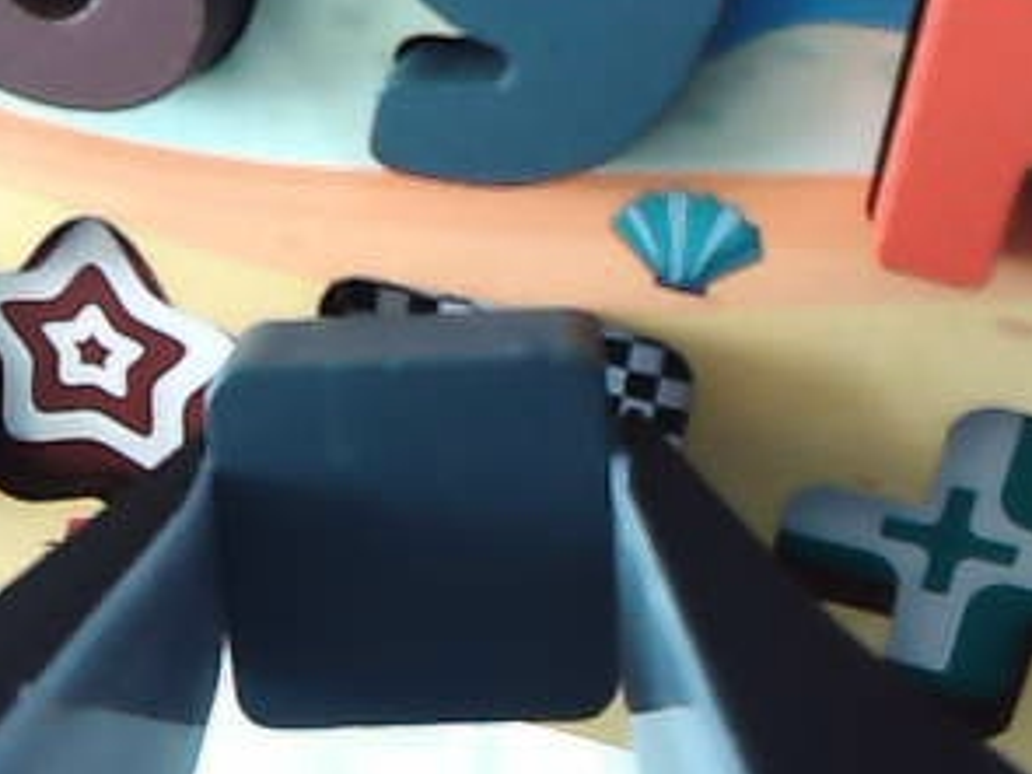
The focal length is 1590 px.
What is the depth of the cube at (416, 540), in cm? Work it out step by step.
Physical size: about 3.3 cm
Opposite edges: (407, 305), (423, 722)
Size in pixels = sqrt((423 - 407)^2 + (722 - 305)^2) = 417 px
Distance = focal length * physical size / size in pixels = 1590 * 3.3 / 417 = 12.6 cm
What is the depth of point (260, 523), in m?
0.127
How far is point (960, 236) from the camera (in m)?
0.119
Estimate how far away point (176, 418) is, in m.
0.158
